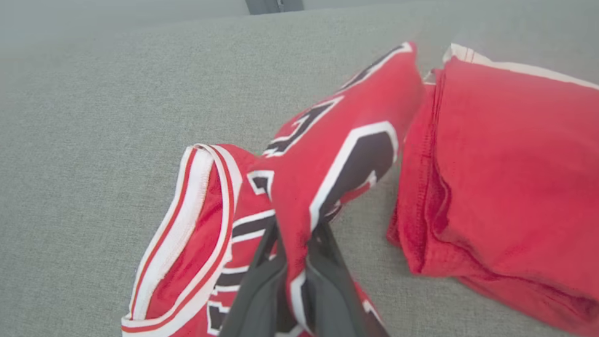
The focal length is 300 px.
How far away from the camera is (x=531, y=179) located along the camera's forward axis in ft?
0.551

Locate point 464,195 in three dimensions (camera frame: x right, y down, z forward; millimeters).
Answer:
(88, 14, 164)

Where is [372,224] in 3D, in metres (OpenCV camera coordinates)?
(0.051, 0.040, 0.214)

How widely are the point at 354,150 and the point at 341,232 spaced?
0.464 feet

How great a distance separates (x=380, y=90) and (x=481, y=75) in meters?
0.160

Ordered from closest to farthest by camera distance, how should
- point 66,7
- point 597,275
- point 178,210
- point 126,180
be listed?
1. point 597,275
2. point 178,210
3. point 126,180
4. point 66,7

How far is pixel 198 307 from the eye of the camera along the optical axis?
0.174 metres

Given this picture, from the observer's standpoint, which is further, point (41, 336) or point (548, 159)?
point (41, 336)

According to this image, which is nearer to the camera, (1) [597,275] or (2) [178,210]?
(1) [597,275]

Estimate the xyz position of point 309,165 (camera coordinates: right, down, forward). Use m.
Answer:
(0.002, -0.001, 0.082)

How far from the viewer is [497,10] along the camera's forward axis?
306 mm

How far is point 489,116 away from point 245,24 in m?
0.280

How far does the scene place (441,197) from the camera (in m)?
0.177

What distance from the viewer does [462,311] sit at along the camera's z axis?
181mm

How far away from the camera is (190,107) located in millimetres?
288

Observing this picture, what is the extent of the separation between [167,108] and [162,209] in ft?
0.357

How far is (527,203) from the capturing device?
0.164 meters

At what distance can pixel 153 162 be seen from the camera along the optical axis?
0.264m

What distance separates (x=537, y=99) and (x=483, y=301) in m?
0.129

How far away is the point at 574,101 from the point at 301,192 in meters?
0.204

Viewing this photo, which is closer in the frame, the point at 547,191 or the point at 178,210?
the point at 547,191

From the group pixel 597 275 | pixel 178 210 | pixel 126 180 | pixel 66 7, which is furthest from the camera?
pixel 66 7

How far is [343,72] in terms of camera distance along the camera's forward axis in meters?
0.282
